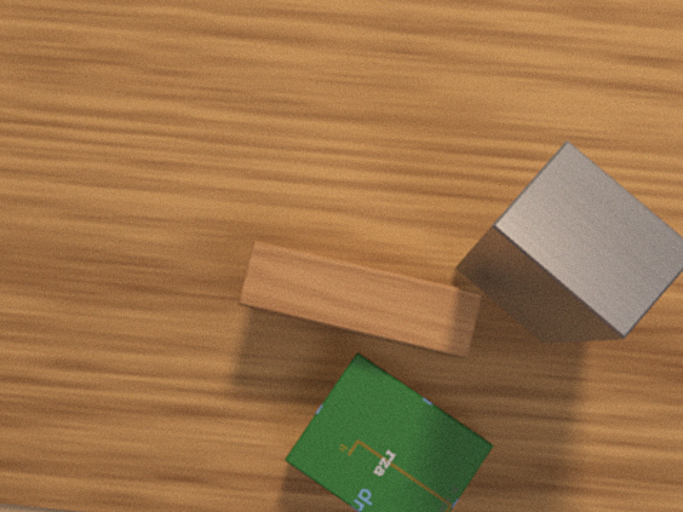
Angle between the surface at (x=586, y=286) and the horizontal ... 0 deg
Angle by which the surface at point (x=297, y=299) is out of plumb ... 90 deg
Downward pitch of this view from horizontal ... 83 deg
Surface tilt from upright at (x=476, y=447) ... 90 deg
